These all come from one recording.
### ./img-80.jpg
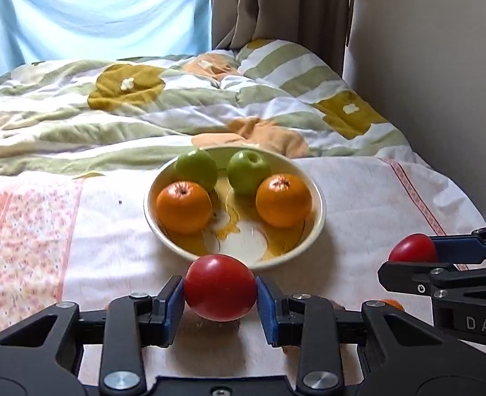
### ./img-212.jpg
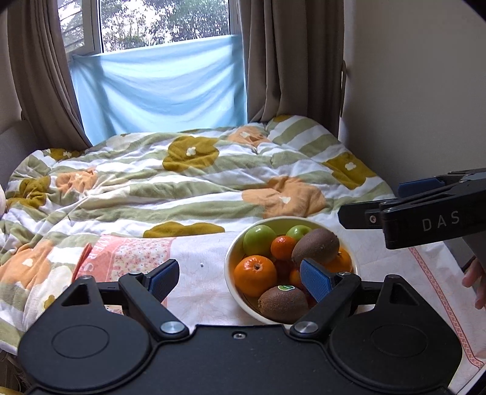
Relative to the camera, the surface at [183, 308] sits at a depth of 0.30 metres.
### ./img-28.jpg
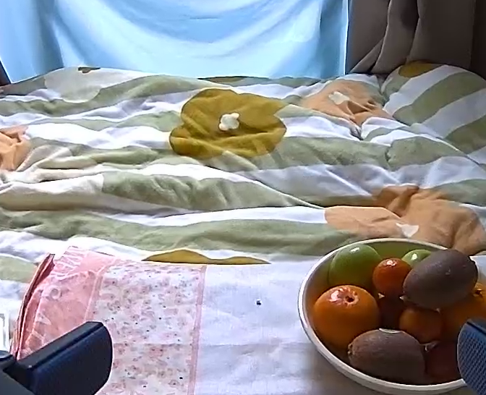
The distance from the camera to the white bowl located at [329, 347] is 0.46 metres.
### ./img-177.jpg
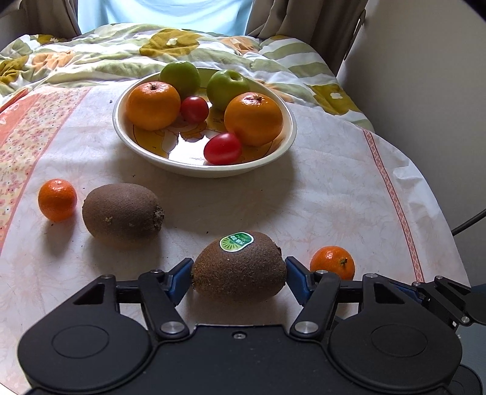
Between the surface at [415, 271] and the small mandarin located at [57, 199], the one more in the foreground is the small mandarin located at [57, 199].
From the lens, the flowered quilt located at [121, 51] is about 0.66 metres away.
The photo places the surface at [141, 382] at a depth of 0.04 metres.
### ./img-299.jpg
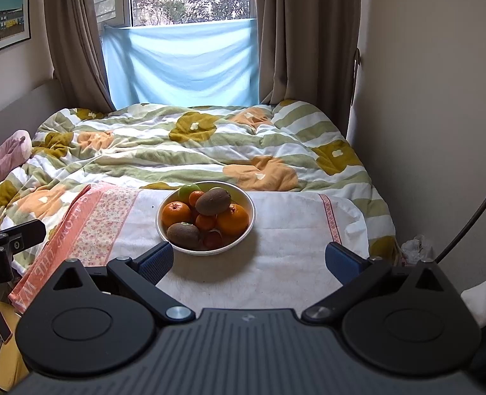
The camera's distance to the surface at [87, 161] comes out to 1.01 metres.
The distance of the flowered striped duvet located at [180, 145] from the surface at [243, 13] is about 1.03 metres.
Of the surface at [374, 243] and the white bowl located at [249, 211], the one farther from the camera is the surface at [374, 243].
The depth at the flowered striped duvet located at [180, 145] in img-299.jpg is 1.08 metres.
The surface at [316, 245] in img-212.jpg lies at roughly 0.27 metres from the camera.
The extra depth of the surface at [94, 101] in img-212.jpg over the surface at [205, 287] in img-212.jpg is 0.86 metres.
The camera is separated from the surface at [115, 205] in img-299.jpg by 0.53 metres.
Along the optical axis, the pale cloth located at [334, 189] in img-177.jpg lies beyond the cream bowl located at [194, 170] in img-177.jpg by 0.08 metres.
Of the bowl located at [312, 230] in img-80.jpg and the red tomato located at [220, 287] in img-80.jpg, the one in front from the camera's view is the red tomato.
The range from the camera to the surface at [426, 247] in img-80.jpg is 0.19 metres.
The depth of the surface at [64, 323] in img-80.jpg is 0.08 metres.
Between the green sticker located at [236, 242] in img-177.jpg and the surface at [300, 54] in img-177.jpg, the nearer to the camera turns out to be the green sticker located at [236, 242] in img-177.jpg.
